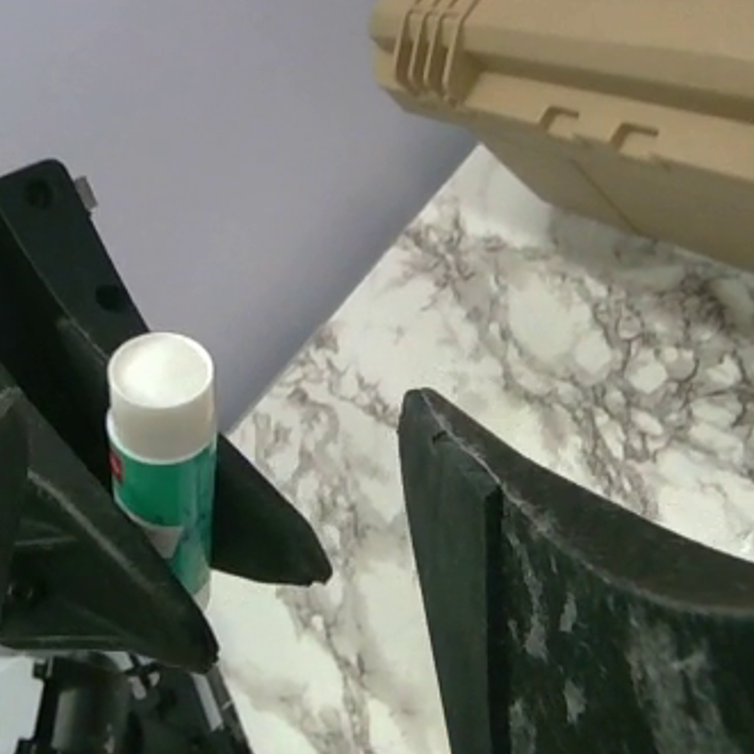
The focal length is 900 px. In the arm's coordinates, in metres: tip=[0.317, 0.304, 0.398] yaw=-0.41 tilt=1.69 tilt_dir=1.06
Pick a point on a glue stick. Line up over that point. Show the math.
Glue stick: at (160, 374)
Where the gripper would land: (211, 408)
Error right in the image: about -0.004 m
Error up in the image: about 0.005 m
Image right, in the arm's axes = (cos(yaw), sin(yaw)) = (cos(-0.41), sin(-0.41)) = (0.917, -0.399)
Image up, in the arm's axes = (-sin(yaw), cos(yaw)) = (0.399, 0.917)
Move = error right * image right + error up * image up = -0.004 * (0.917, -0.399) + 0.005 * (0.399, 0.917) = (-0.002, 0.006) m
New position = tip + move = (0.317, 0.304) + (-0.002, 0.006) = (0.315, 0.310) m
Distance to move = sqrt((-0.002)^2 + 0.006^2) = 0.006 m
Already lined up (within 0.02 m)? 0.006 < 0.02, so yes
